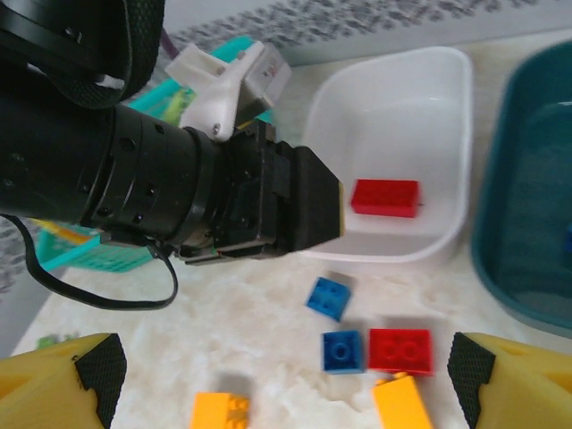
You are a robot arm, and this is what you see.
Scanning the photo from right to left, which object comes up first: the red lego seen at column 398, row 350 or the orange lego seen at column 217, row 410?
the red lego
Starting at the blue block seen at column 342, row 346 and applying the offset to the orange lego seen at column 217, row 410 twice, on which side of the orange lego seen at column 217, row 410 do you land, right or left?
left
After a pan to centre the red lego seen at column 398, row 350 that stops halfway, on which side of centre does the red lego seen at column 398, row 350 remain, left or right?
right
